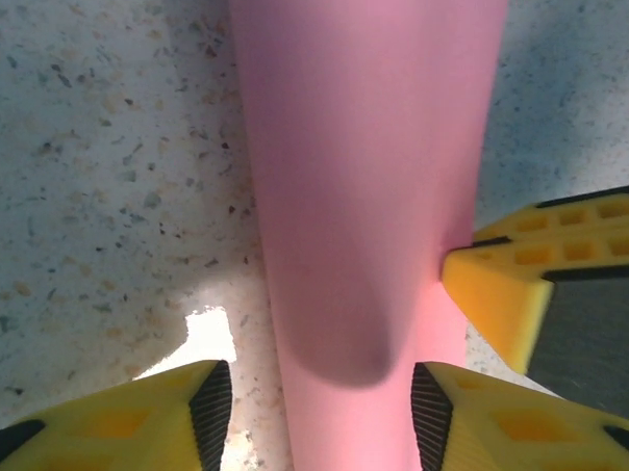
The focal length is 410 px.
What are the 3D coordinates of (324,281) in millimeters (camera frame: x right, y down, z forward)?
(3, 12, 106)

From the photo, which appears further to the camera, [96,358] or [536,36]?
[536,36]

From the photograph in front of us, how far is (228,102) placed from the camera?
0.306 feet

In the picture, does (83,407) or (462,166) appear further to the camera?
(462,166)

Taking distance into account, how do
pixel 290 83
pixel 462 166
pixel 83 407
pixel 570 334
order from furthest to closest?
pixel 462 166 > pixel 570 334 > pixel 290 83 > pixel 83 407

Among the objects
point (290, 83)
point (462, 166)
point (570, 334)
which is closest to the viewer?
point (290, 83)

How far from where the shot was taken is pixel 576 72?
0.574 feet

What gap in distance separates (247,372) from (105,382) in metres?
0.037

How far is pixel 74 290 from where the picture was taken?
0.278 feet

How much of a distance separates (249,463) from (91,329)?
6.8cm

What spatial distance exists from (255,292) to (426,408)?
0.170 feet

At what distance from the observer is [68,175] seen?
7.9cm

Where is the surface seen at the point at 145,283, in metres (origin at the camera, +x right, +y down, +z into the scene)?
(-0.039, 0.011, 0.093)

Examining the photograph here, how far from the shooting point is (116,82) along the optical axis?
0.080 metres

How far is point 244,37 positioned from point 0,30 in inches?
1.73

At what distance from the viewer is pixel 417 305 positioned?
13.1 centimetres

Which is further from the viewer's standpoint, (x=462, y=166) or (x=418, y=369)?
(x=462, y=166)

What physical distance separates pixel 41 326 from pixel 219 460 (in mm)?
46

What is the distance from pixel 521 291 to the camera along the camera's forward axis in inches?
4.39

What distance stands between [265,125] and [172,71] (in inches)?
0.89

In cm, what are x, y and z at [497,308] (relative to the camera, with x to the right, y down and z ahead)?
(5.5, 2.2, 12.2)

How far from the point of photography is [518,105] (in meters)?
0.157

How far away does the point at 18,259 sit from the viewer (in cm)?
7.8
